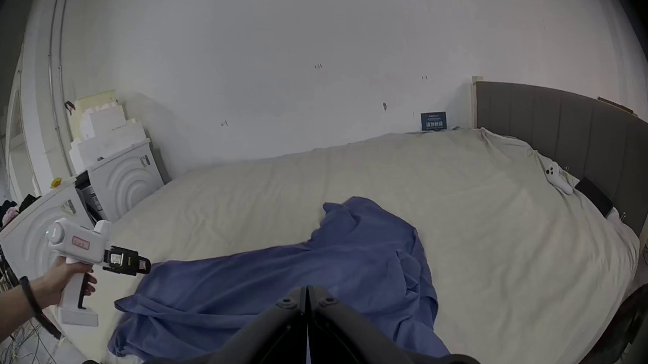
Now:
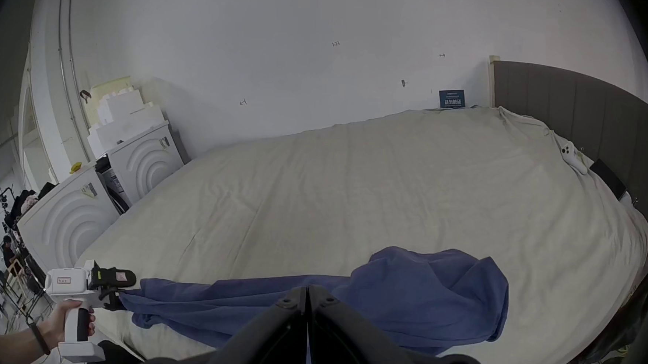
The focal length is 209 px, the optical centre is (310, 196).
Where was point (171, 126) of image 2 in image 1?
[153, 145]
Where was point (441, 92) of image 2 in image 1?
[422, 115]
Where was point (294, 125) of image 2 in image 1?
[275, 148]
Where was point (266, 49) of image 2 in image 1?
[248, 70]
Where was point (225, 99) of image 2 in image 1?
[207, 119]
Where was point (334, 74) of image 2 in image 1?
[316, 97]
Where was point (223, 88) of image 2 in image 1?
[204, 108]
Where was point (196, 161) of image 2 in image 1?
[176, 181]
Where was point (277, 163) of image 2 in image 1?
[255, 190]
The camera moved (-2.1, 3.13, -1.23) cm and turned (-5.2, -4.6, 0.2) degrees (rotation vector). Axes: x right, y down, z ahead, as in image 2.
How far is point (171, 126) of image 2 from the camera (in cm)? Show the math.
Match in image 1: (153, 145)
Lens distortion: too large to triangulate
Depth by eye ≈ 138.0 cm
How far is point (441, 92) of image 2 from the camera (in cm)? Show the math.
Match in image 1: (422, 115)
Lens distortion: too large to triangulate
Depth by eye ≈ 99.6 cm
